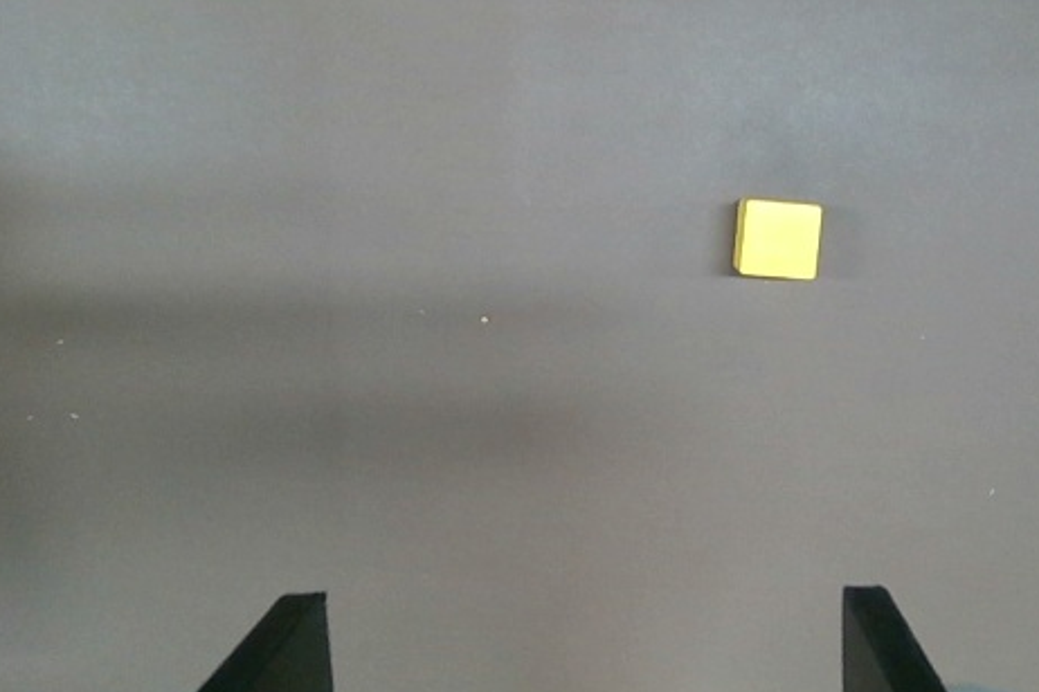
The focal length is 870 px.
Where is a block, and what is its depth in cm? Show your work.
Location: (779, 239)
Endpoints: (733, 235), (818, 243)
Size in the image = sqrt((818 - 733)^2 + (243 - 235)^2) = 85 px
Actual size: about 5.5 cm
Distance from the camera = focal length * actual size / size in the image = 870 * 5.5 / 85 = 56.3 cm
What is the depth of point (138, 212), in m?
0.62
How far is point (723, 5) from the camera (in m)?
0.59
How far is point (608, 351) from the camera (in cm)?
62.5
